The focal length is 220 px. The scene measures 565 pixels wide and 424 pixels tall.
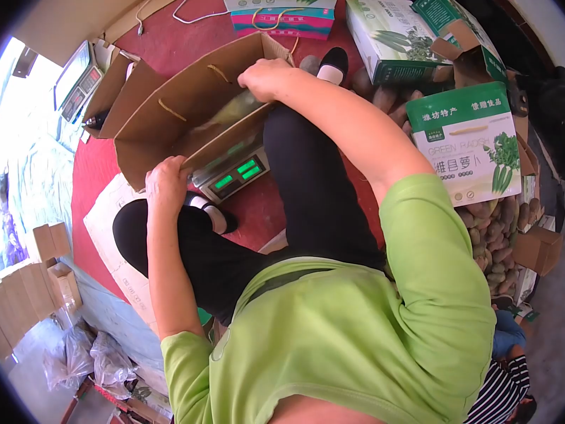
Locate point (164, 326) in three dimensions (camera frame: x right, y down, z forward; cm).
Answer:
(-18.7, 17.7, 26.7)

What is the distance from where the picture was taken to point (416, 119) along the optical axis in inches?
19.12

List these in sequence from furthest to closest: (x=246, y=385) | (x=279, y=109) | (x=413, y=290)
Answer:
(x=279, y=109), (x=246, y=385), (x=413, y=290)

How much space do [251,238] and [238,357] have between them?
0.527 metres

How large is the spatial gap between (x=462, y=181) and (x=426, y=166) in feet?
1.579

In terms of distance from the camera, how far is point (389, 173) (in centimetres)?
19.2

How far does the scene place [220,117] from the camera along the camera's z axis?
1.433 feet

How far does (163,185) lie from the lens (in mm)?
291

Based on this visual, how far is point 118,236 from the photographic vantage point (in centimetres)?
30.5

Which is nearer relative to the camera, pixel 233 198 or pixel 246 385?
pixel 246 385

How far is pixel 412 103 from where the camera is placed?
471mm

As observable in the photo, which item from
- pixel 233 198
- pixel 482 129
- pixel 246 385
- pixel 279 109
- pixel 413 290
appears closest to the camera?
pixel 413 290

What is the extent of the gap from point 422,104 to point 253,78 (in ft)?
1.546

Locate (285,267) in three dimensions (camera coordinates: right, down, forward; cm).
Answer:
(0.5, 9.6, 37.1)

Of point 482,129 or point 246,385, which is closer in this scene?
point 246,385

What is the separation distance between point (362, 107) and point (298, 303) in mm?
252

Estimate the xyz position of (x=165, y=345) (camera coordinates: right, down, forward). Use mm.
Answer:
(-177, 195, 240)

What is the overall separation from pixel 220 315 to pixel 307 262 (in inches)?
8.90

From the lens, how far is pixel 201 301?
16.67 inches

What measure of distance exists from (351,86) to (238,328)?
74.3cm

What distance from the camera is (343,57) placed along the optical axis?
20.25 inches

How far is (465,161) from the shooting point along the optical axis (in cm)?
43.7
